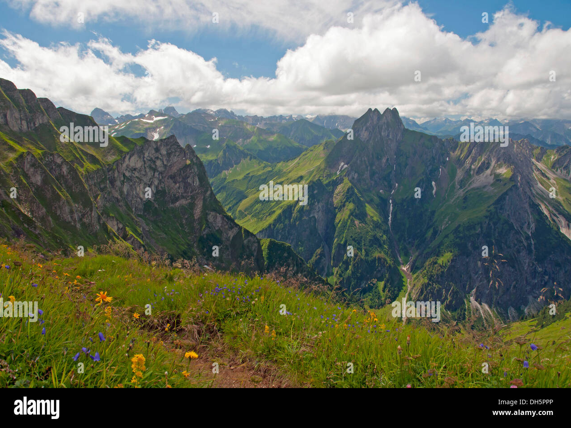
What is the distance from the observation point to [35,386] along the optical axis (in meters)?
2.93

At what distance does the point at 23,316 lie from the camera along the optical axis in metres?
3.72

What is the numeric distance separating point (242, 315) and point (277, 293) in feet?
3.59

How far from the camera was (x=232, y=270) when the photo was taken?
466 inches

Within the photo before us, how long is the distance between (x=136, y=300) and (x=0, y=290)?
252 centimetres

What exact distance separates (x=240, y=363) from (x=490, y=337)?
15.0 ft

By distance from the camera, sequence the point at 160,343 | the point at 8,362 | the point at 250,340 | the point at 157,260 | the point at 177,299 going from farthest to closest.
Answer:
the point at 157,260 > the point at 177,299 > the point at 250,340 > the point at 160,343 > the point at 8,362

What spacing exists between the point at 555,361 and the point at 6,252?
1189cm

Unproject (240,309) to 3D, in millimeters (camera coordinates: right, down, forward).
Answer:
(-1073, 2269, 6626)

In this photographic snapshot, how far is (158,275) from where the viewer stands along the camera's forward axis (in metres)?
9.34

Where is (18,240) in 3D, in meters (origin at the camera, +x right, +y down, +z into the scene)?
(-9.76, 0.98, 10.18)

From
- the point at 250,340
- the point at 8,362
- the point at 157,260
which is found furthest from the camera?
the point at 157,260

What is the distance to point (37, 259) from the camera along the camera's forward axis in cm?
838

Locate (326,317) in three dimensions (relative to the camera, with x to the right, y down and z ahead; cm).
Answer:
(93, 235, 633)

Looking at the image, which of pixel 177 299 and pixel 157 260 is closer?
pixel 177 299

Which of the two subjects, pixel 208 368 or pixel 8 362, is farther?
pixel 208 368

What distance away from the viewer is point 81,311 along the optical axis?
4497mm

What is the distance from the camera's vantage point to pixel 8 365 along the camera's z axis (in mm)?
2887

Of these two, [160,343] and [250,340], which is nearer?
[160,343]

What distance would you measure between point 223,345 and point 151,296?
2460mm

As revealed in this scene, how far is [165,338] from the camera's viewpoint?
596cm
